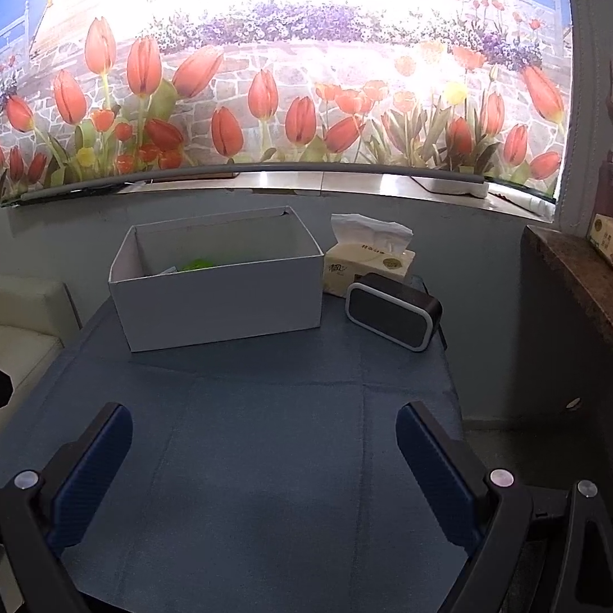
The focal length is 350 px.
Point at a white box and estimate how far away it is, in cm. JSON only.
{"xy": [265, 287], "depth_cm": 45.4}
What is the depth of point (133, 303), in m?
0.43
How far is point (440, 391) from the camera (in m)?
0.39
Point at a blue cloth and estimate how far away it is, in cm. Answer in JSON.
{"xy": [265, 511], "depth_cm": 28.9}
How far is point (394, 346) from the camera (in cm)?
46.5
